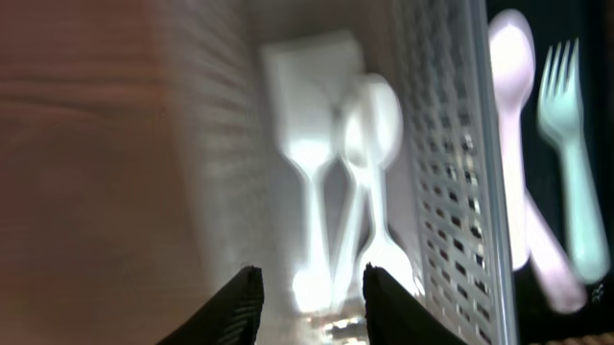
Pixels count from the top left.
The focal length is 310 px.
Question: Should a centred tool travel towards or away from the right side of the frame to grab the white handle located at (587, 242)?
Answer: Towards

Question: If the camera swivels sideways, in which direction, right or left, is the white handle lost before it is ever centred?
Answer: Left

